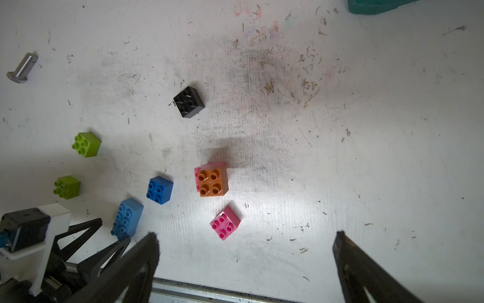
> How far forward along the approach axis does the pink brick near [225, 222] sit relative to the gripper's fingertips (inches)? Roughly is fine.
The axial distance from the jaws to the pink brick near [225, 222] is 5 inches.
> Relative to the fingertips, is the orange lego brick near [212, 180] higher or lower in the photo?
The orange lego brick near [212, 180] is higher in the photo.
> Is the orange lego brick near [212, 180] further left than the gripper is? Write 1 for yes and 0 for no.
1
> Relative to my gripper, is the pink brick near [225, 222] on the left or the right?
Aligning the TCP with the pink brick near [225, 222] requires a shift to the left.
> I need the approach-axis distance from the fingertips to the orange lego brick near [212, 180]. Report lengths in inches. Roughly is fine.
Along the tool axis, the orange lego brick near [212, 180] sits beyond the tool tip by 4 inches.
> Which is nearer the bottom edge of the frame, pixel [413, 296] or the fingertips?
Pixel [413, 296] is closer to the bottom edge than the fingertips.
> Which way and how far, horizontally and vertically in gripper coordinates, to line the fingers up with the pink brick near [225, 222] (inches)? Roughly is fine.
The sideways and vertical offset from the gripper's axis to the pink brick near [225, 222] is 1 inch left and 5 inches down.
